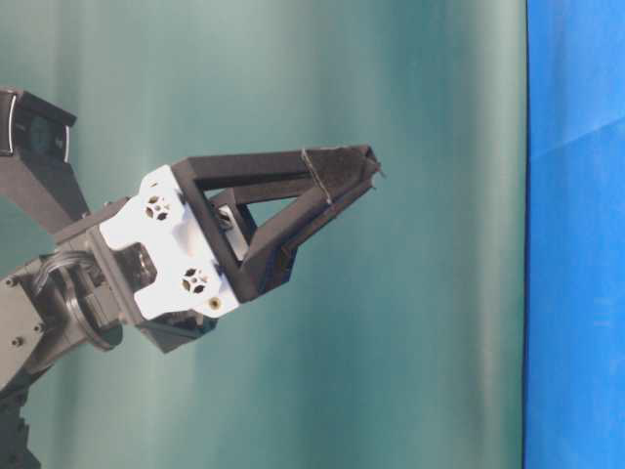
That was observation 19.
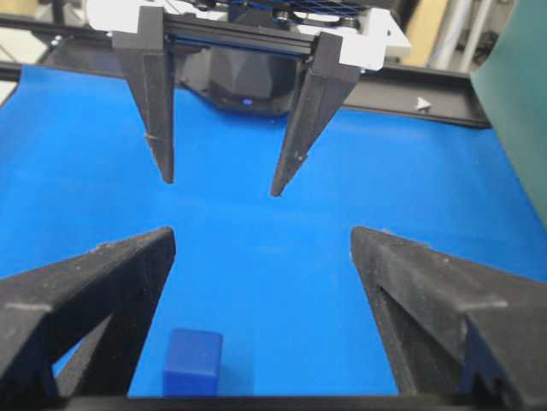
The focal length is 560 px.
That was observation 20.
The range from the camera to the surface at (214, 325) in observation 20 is 475 mm.
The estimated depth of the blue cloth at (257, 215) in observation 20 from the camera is 596 mm.
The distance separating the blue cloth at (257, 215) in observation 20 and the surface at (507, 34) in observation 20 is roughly 551 mm.
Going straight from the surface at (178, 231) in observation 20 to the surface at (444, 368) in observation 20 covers 463 mm.
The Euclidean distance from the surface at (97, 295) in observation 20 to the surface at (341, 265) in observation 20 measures 464 mm.
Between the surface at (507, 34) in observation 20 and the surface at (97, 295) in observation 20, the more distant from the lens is the surface at (507, 34) in observation 20.
